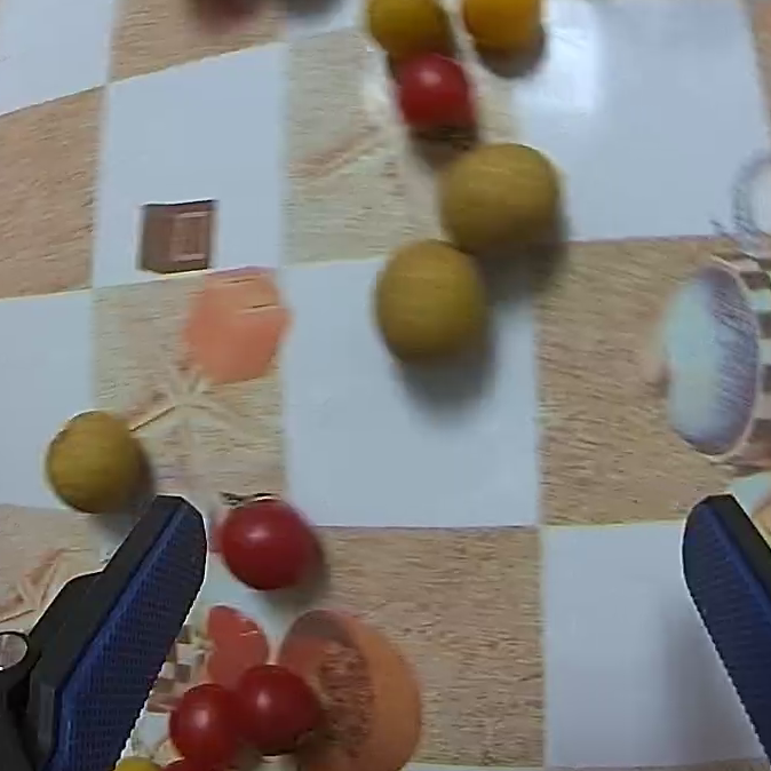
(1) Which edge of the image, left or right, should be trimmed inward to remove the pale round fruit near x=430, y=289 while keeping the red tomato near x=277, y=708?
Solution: Right.
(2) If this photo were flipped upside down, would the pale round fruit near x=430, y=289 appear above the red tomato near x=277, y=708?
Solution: No.
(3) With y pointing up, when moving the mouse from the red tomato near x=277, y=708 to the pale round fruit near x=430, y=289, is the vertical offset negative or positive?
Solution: Positive.
